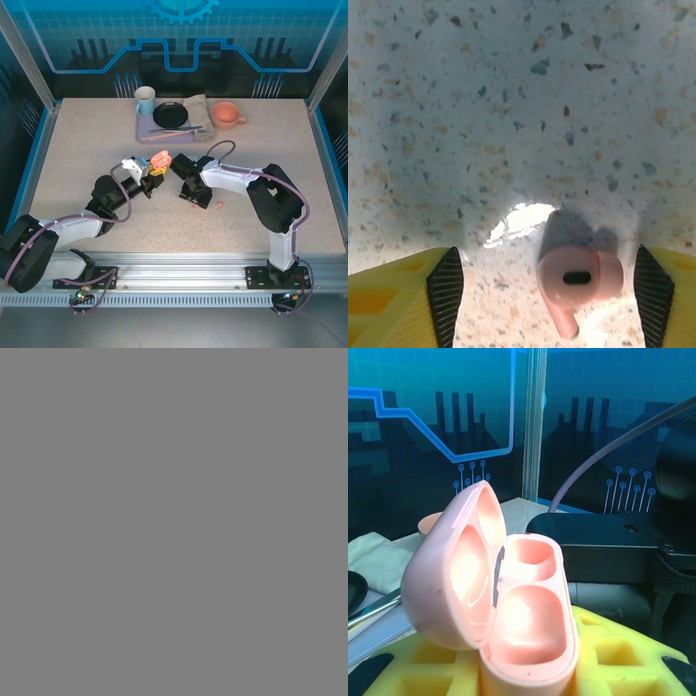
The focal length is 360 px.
Give me the fingertip distance to the salmon-pink earbud at (x=575, y=276). I need it in cm.
1.0 cm
